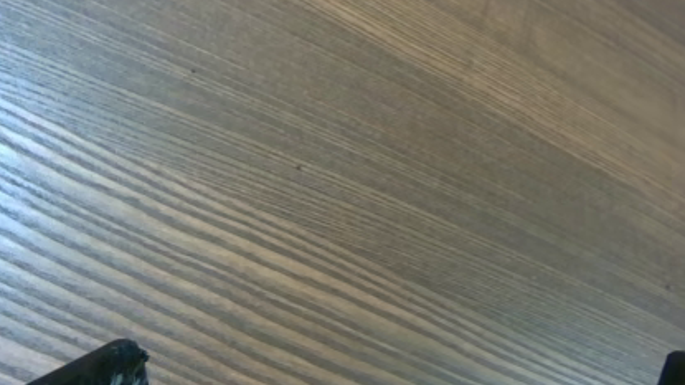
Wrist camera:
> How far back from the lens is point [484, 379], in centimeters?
26.6 centimeters
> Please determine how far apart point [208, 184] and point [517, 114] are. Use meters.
0.188 meters
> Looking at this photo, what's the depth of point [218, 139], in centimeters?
26.1 centimeters
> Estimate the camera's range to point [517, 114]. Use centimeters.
32.3 centimeters
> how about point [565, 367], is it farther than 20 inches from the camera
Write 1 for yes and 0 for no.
0
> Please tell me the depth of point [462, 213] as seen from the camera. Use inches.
11.4 inches
